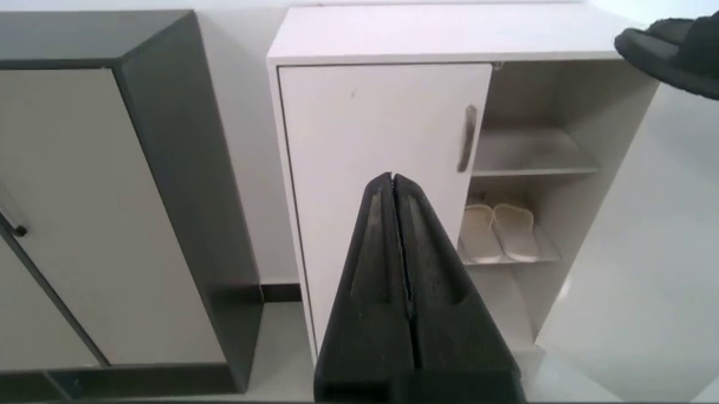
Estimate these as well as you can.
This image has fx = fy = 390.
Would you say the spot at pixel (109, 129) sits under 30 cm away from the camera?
No.
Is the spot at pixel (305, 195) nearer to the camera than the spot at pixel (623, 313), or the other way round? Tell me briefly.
The spot at pixel (305, 195) is in front.
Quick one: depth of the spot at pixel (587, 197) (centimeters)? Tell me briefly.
Depth: 62.0 cm.
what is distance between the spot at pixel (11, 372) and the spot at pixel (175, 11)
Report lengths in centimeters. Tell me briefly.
They're about 74.9 cm apart.
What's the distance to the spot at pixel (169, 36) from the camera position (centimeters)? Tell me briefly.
The depth is 54.8 cm.
